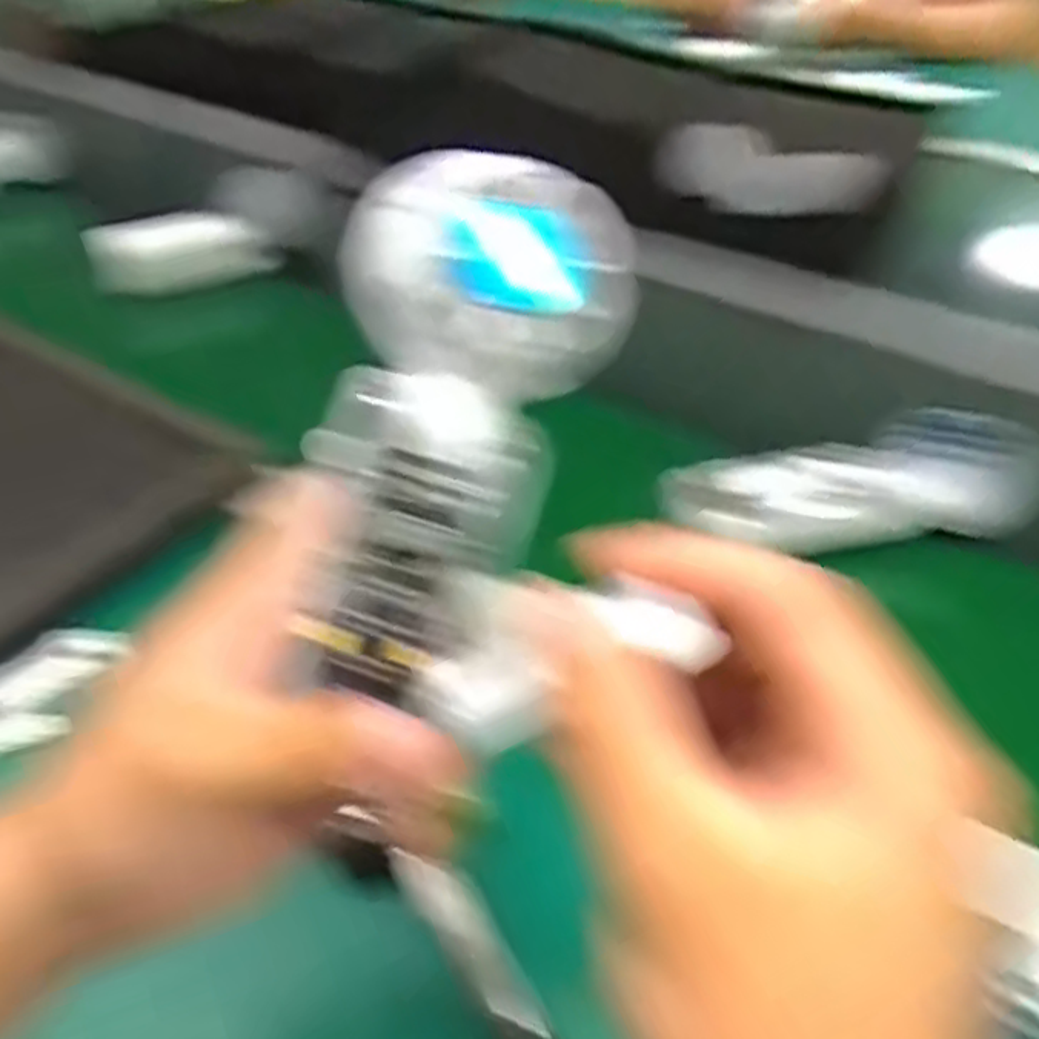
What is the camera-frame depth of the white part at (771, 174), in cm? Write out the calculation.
Edge pixels: (657, 148), (880, 196)
Actual size parallel to the image plane ≈ 20.1 cm
Apparent size = √((880 − 657)² + (196 − 148)²) = 228 px
Focal length ≈ 960 px
Distance from the camera = focal length × actual size / apparent size = 960 × 20.1 / 228 = 84.6 cm
